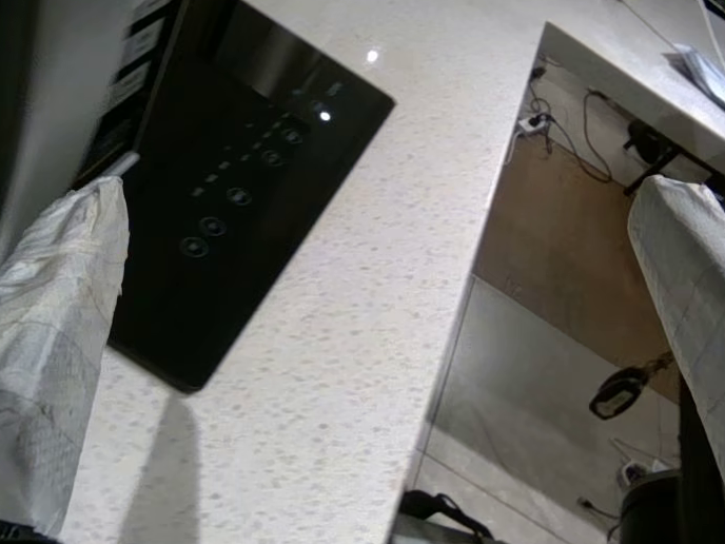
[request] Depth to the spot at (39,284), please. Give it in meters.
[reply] 0.09 m.
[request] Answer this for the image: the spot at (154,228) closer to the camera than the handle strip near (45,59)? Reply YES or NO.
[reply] NO.
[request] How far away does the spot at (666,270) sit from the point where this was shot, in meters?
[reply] 0.11 m.
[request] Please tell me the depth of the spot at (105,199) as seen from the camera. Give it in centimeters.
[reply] 11 cm.
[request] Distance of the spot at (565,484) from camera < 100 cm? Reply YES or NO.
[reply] NO.
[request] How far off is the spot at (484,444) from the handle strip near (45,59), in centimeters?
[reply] 138 cm.
